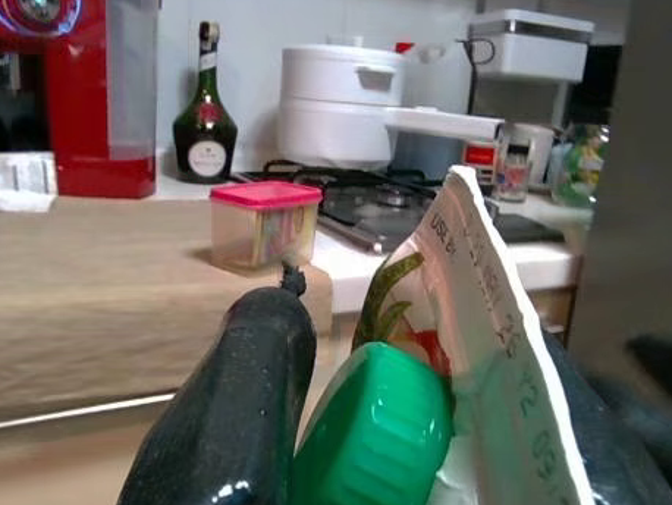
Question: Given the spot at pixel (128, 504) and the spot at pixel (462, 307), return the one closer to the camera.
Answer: the spot at pixel (128, 504)

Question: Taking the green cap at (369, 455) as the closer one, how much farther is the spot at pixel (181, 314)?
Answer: 373 mm

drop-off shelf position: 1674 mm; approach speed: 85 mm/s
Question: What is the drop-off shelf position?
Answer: The drop-off shelf position is 1674 mm.

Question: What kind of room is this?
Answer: A kitchen.

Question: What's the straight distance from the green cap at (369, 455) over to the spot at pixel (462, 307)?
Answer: 27 mm

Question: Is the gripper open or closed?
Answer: The gripper is partly open, with its fingers around a green-capped item and a packet.

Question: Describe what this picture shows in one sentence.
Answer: A black gripper holds an item with a green cap and a packet marked "USE BY" in front of a kitchen counter with a dark bottle, a pink-lidded container, and a white pot on a stove.

